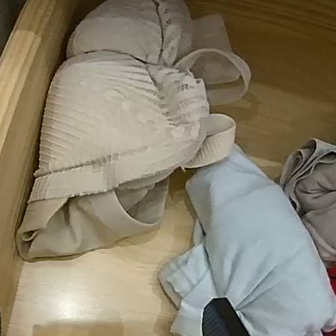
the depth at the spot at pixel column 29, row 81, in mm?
166 mm

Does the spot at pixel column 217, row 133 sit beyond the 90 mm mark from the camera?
yes

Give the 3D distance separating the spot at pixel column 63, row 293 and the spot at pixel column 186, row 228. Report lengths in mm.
76 mm

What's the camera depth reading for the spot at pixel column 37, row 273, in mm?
196 mm

